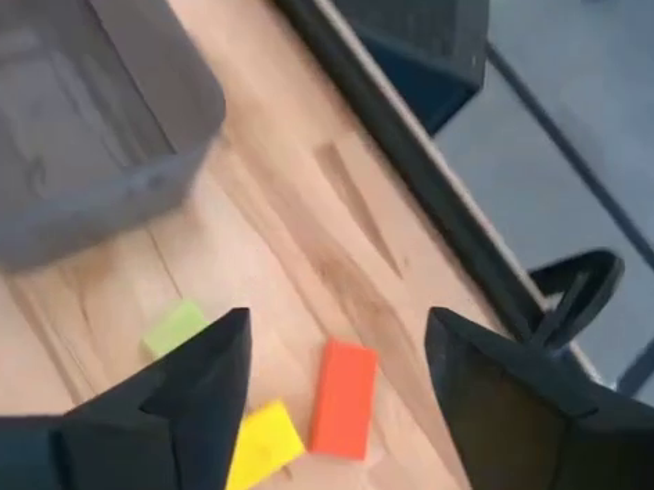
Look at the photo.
Prompt: Sorting by position in the frame with the highest in the image listed first, which of the green block @ x=175, y=330 or the yellow block @ x=265, y=443 comes first?
Response: The green block

Prompt: Would the NumPy slice img[:, :img.shape[1] // 2] include the green block @ x=175, y=330?
Response: Yes

Prompt: Suppose the wrist-camera picture is spun 180 degrees. Of the yellow block @ x=265, y=443 or the green block @ x=175, y=330, which ends up closer to the image's top?
Response: The yellow block

